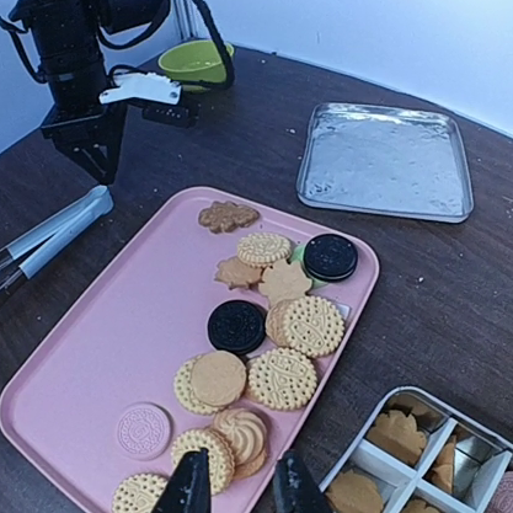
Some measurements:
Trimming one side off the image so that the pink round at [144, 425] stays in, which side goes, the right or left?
right
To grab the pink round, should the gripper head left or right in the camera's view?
left
